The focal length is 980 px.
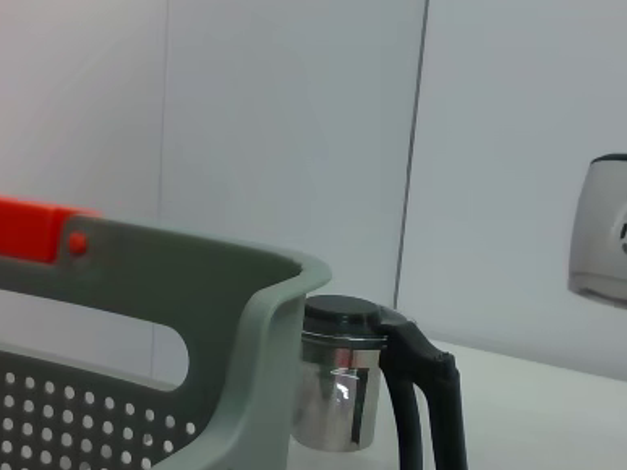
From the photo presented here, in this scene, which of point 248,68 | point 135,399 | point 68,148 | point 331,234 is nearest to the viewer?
point 135,399

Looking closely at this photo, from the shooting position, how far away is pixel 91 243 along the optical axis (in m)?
0.393

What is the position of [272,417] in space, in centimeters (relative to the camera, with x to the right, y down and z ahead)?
(-1.3, 5.6, 30.2)

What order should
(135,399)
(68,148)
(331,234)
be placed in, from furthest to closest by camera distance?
(331,234)
(68,148)
(135,399)

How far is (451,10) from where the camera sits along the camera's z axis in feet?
3.074

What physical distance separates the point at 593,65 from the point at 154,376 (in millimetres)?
489

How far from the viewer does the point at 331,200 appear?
0.853m

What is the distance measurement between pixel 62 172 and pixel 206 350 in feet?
0.758

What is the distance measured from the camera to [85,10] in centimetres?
55.9

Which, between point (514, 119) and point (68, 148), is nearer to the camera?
point (68, 148)

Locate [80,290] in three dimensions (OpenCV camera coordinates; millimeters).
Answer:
(-94, 23, 397)

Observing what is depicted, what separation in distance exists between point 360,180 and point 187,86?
11.05 inches

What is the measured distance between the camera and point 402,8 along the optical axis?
90.5 centimetres

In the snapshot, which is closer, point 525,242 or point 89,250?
point 89,250

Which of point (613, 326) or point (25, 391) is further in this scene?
point (613, 326)

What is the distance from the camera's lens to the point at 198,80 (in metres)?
0.659

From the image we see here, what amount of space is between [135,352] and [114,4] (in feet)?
0.727

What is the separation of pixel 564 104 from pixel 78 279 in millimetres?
619

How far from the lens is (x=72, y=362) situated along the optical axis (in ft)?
1.354

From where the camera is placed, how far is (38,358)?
0.410 meters

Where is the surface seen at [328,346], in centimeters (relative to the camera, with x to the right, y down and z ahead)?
(0.8, 6.2, 54.8)

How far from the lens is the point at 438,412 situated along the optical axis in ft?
1.750

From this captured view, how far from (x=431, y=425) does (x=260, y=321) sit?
0.955 feet
